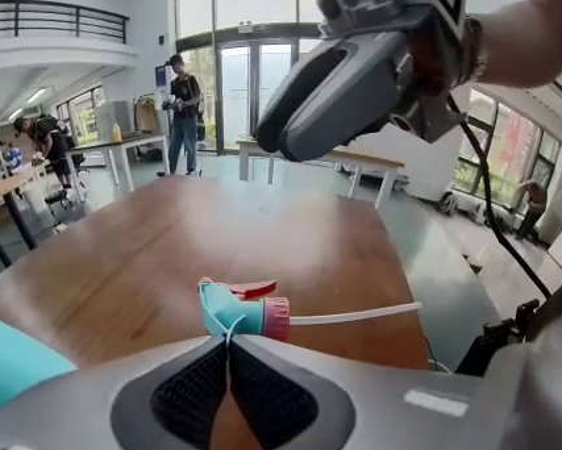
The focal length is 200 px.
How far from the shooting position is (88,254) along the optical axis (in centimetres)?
21.0

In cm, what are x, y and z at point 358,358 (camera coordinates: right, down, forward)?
(8.0, 12.4, 17.0)

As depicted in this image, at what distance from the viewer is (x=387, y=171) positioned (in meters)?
1.178

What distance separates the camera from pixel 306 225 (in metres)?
0.368

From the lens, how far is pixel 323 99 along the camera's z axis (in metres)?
0.097

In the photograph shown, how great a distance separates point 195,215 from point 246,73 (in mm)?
4345

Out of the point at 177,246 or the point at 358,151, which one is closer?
the point at 177,246

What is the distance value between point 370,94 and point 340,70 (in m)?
0.022

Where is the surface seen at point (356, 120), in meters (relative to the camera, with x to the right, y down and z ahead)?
(0.042, -0.055, 0.102)

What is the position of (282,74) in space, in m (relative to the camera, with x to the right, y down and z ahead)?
(0.167, -2.889, 3.427)

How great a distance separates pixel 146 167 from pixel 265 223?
13.714 feet

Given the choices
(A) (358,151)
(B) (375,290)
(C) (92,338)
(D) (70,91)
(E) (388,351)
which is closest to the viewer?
(C) (92,338)

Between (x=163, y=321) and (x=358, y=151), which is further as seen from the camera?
(x=358, y=151)

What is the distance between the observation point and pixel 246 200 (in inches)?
17.07

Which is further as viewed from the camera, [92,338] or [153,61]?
[153,61]

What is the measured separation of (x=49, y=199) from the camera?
1418 millimetres

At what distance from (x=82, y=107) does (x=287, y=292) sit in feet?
22.705

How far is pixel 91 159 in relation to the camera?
3633mm

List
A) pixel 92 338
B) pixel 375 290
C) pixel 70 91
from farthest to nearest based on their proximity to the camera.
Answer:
pixel 70 91
pixel 375 290
pixel 92 338

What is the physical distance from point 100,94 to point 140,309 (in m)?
6.325

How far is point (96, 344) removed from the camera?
4.56 inches

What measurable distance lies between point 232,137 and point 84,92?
14.253 ft

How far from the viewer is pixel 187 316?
0.173 metres
